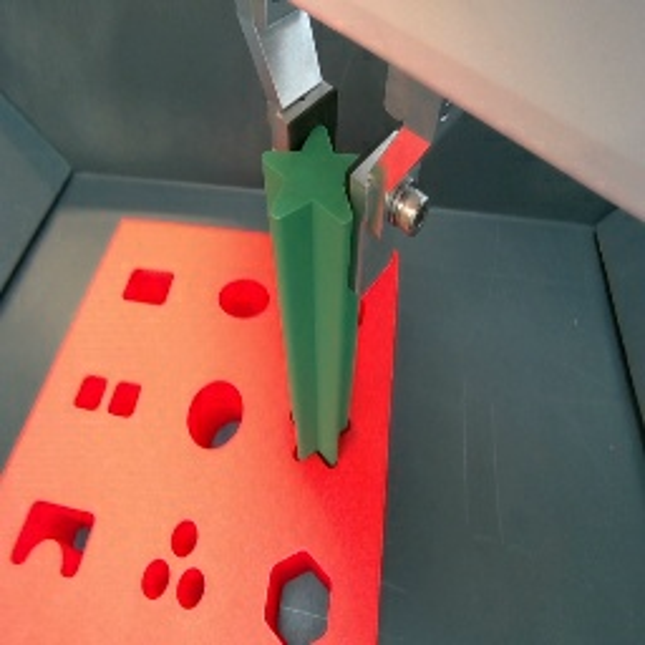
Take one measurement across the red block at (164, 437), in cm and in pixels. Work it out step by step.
True span ≈ 22.8 cm
Endpoints: (24, 429), (386, 450)
Span in pixels = √((386 − 24)² + (450 − 429)²) = 363 px
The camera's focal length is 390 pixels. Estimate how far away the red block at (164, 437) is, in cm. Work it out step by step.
Depth = focal length × true span / span in pixels = 390 × 22.8 / 363 = 24.5 cm
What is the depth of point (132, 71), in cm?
36.0
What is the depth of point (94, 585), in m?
0.208
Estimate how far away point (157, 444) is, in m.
0.241
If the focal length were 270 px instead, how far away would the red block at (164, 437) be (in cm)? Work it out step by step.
Depth = focal length × true span / span in pixels = 270 × 22.8 / 363 = 17.0 cm
